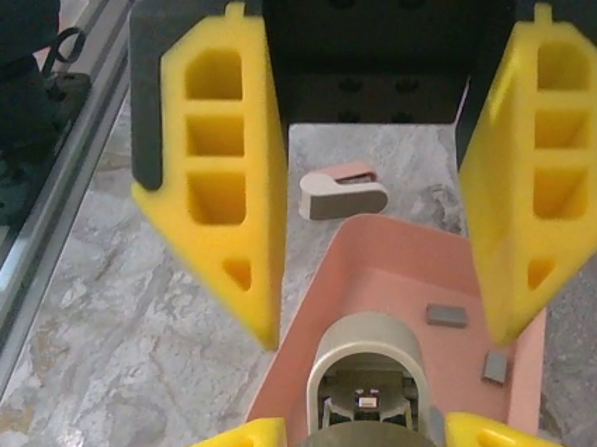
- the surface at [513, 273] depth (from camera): 4 in
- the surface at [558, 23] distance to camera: 4 in
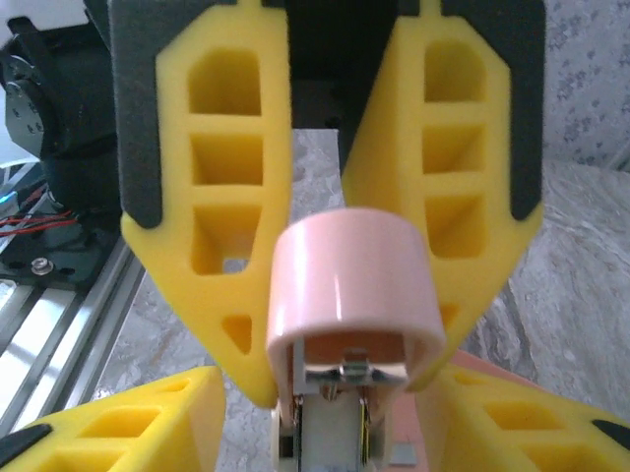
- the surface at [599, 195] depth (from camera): 22 in
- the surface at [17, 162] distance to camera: 14 in
